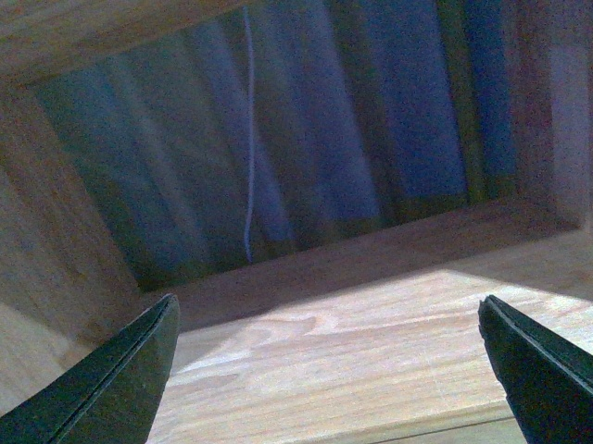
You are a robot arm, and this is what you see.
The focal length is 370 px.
How far does the camera sit from the point at (386, 348)? A rough figure will do. Don't use digits.
three hundred thirty-six millimetres
How far does the camera sit from the point at (75, 216)? A rough figure will do. Don't use digits.
four hundred ninety-nine millimetres
How far does the camera sit from the point at (370, 209)? A rough figure will do. Don't use digits.
six hundred thirty-one millimetres
How far does the camera sit from the point at (276, 93)? A rough figure will do. Don't use digits.
five hundred fifty-four millimetres
How far does the camera sit from the point at (74, 355)? A rough figure will do. Don't use digits.
four hundred thirteen millimetres
